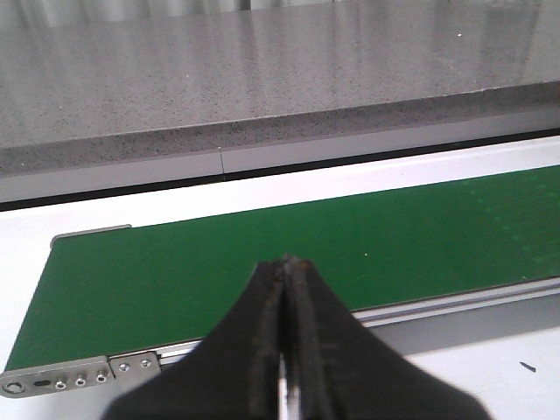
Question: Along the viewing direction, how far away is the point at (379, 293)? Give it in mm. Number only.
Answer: 351

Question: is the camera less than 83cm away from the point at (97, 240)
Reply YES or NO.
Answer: YES

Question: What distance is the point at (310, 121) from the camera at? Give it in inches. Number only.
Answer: 23.1

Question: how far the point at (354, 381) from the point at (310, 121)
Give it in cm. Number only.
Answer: 53.9

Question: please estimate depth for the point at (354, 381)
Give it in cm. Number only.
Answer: 6.4

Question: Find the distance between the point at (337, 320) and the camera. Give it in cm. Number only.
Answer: 8.4

